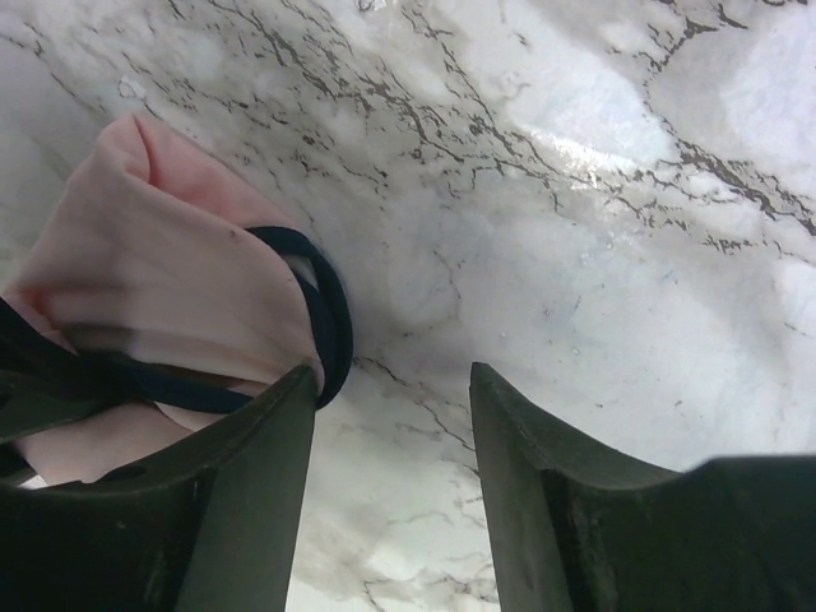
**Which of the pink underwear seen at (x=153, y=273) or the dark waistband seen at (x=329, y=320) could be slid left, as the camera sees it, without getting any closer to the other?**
The pink underwear.

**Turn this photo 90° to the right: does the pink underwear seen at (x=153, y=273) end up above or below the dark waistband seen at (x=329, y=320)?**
Above.

